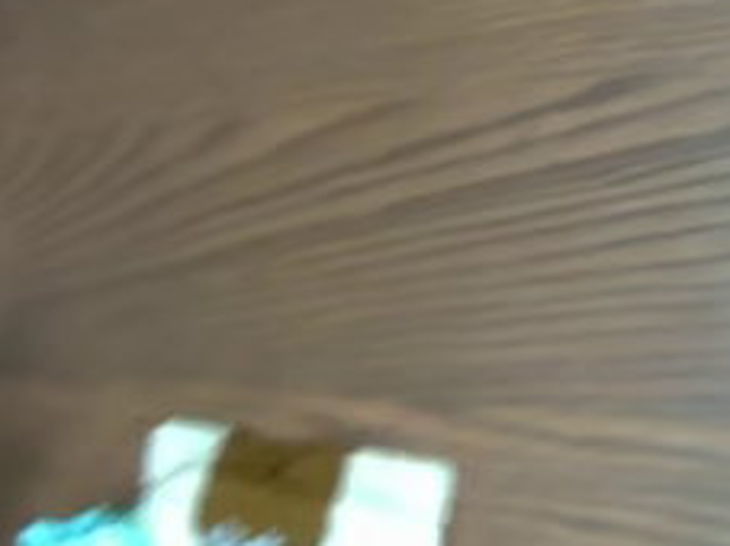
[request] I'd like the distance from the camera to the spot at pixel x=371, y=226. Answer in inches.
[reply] 16.7
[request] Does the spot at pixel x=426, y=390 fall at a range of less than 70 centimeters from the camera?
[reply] yep
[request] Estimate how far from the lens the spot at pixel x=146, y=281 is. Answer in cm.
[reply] 50.7
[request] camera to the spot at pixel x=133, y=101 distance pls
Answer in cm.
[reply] 50.8
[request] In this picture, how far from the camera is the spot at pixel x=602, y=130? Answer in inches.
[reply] 14.2
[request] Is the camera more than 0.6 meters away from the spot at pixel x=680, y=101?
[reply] nope
